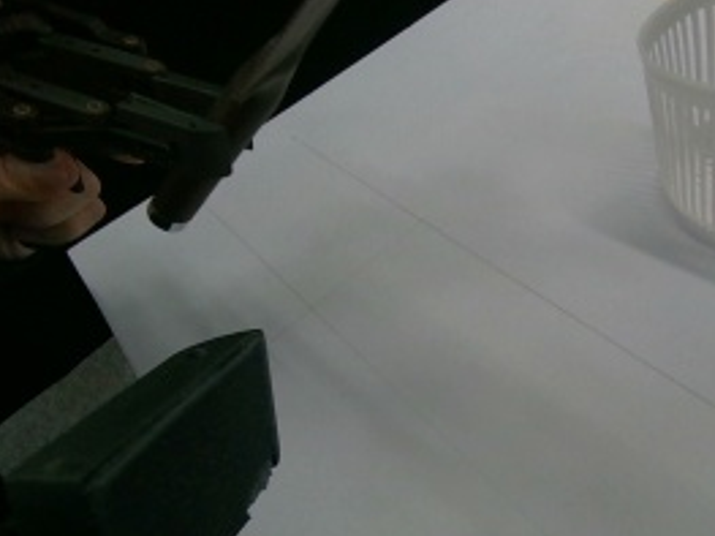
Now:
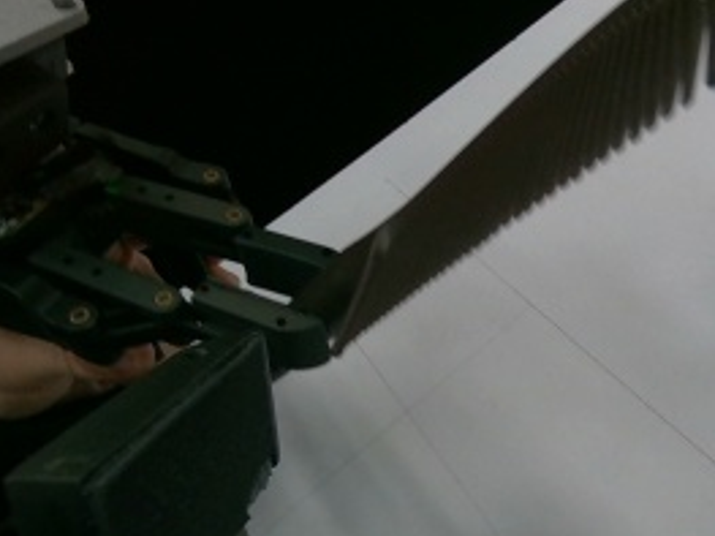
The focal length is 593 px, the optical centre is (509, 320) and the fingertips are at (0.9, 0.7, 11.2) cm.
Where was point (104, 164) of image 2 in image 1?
[37, 20]
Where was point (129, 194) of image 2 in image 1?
[59, 44]
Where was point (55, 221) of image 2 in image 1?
out of view
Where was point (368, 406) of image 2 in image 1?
[276, 308]
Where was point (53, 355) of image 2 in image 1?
out of view
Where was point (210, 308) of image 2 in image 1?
[134, 115]
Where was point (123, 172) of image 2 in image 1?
[53, 30]
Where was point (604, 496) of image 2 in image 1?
[483, 347]
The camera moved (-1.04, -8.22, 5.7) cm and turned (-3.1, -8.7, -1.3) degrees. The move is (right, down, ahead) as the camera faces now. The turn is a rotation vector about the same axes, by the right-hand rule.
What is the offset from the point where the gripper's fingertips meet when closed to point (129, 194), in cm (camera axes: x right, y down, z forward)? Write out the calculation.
Same point in image 1: (59, 44)
Lens distortion: small
Without the rotation = (59, 44) rotated by (3.1, 8.7, 1.3) degrees = (184, 24)
Shift in y = 24 - 194 = -170 px
Pixels from centre = 24 - 320 = -296 px
Depth = (focal length × move down - pixels from centre × move ahead) / shift = (593 × (-8.22) - (-296) × 5.7) / (-170) = (-4874.46 - (-1687.2)) / (-170) = -3187.26 / (-170) = 18.7 cm
Right of the camera = (x - centre x) × depth / focal length = (129 - 509) × 18.7 / 593 = -12.0 cm
Down from the camera = (y - centre y) × depth / focal length = (194 - 320) × 18.7 / 593 = -4.0 cm
Offset = (right, down, depth) - fingertips = (-12.0, -4.0, 18.7) - (0.9, 0.7, 11.2) = (-12.9, -4.7, 7.5) cm
Between the fingers? no
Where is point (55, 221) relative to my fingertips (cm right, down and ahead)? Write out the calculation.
Same point in image 1: out of view, so can't triangulate
Depth ≈ 18.7 cm
Right of the camera ≈ -14.5 cm
Down from the camera ≈ -3.1 cm
Offset = (right, down, depth) - fingertips = (-14.5, -3.1, 18.7) - (0.9, 0.7, 11.2) = (-15.4, -3.8, 7.5) cm
Between the fingers? no
